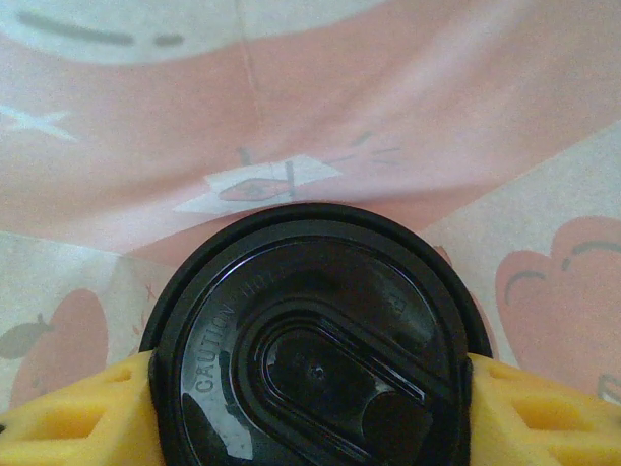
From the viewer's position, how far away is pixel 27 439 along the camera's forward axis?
0.062 metres

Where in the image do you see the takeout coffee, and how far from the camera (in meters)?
(315, 358), 0.090 meters

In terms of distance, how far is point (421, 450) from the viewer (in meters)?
0.085

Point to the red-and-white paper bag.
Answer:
[285,110]

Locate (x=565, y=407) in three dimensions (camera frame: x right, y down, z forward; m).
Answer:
(0.045, 0.031, 0.070)

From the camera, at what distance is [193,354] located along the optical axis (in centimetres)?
9.2

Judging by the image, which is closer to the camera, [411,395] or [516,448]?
[516,448]

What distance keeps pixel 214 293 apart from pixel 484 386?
61 mm

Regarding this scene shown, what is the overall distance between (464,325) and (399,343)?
1.8cm

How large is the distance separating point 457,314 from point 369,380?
0.085 feet

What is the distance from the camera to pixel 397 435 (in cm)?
8.6

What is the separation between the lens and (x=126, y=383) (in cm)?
7.8

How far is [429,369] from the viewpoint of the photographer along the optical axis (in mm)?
90

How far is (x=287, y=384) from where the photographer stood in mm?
89

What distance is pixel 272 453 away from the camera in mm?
86

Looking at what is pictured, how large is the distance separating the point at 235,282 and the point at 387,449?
50 millimetres

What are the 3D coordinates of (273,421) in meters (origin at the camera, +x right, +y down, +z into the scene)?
(-0.008, 0.041, 0.086)
